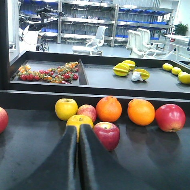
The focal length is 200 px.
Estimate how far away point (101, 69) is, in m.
1.431
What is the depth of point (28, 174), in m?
0.463
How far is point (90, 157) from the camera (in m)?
0.083
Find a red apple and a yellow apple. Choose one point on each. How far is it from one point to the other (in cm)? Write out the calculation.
Red apple: pixel (106, 135), depth ≈ 54.3 cm
Yellow apple: pixel (79, 120), depth ≈ 59.5 cm
Gap across the image ≈ 7.9 cm
Depth gap = 59.5 - 54.3 = 5.2 cm
Straight-line distance = sqrt(gap across the image^2 + depth gap^2) = sqrt(7.9^2 + 5.2^2) = 9.5 cm
